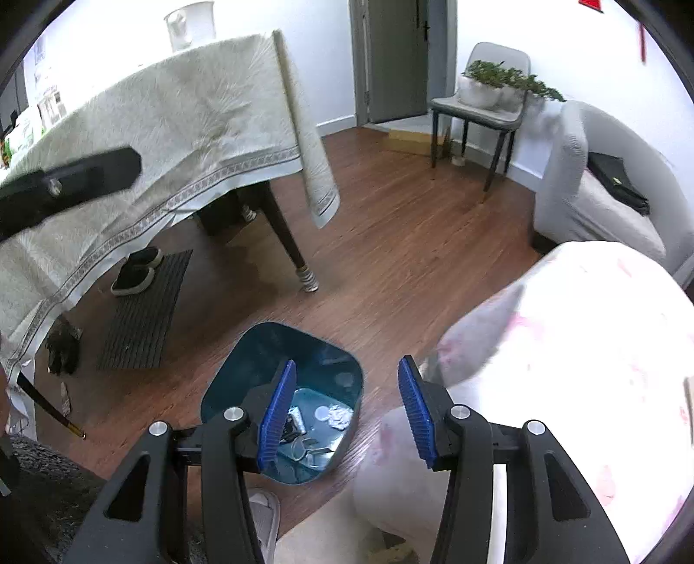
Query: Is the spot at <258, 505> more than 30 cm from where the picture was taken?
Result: yes
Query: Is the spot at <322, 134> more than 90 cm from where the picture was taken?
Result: yes
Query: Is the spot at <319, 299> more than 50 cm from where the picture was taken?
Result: yes
